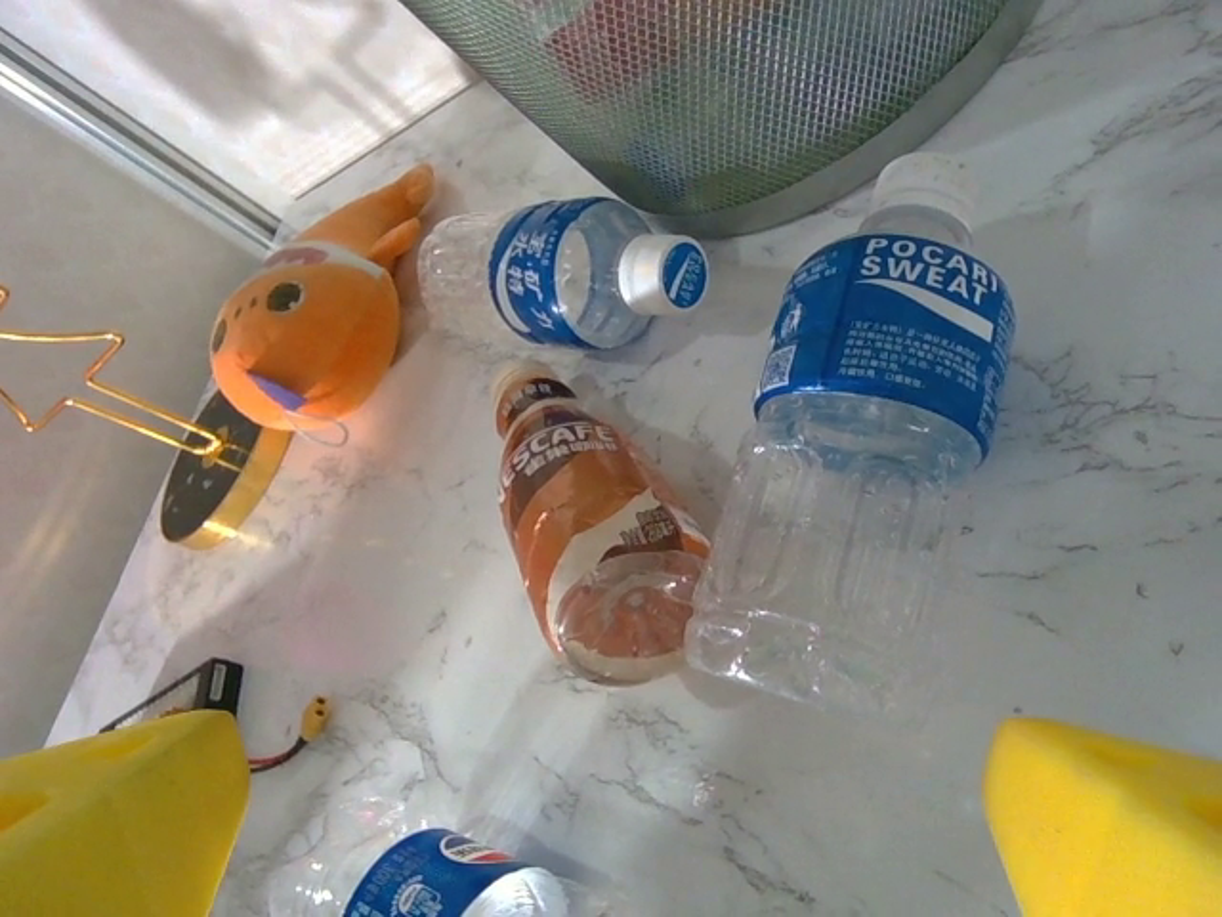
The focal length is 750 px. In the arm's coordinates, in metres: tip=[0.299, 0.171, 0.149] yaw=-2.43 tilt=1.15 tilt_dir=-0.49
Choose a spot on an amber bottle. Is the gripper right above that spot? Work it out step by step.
Amber bottle: pixel (602, 535)
Spot straight below the gripper: (961, 858)
Offset right in the image ≈ -0.061 m
Offset up in the image ≈ 0.080 m
Image right, in the arm's axes = (cos(yaw), sin(yaw)) = (cos(-2.43), sin(-2.43)) = (-0.757, -0.653)
Image up, in the arm's axes = (-sin(yaw), cos(yaw)) = (0.653, -0.757)
Move = offset right × image right + offset up × image up = -0.061 × (-0.757, -0.653) + 0.080 × (0.653, -0.757) = (0.098, -0.021) m
Target = tip + move = (0.299, 0.171) + (0.098, -0.021) = (0.397, 0.150) m
Length of the move = √(0.098² + (-0.021)²) = 0.100 m
Lined up (within 0.02 m)? 0.100 ≥ 0.02, so no
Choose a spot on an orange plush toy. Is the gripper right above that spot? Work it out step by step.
Orange plush toy: pixel (306, 314)
Spot straight below the gripper: (961, 858)
Offset right in the image ≈ -0.259 m
Offset up in the image ≈ 0.275 m
Image right, in the arm's axes = (cos(yaw), sin(yaw)) = (cos(-2.43), sin(-2.43)) = (-0.757, -0.653)
Image up, in the arm's axes = (-sin(yaw), cos(yaw)) = (0.653, -0.757)
Move = offset right × image right + offset up × image up = -0.259 × (-0.757, -0.653) + 0.275 × (0.653, -0.757) = (0.376, -0.039) m
Target = tip + move = (0.299, 0.171) + (0.376, -0.039) = (0.675, 0.132) m
Length of the move = √(0.376² + (-0.039)²) = 0.378 m
Lined up (within 0.02 m)? 0.378 ≥ 0.02, so no
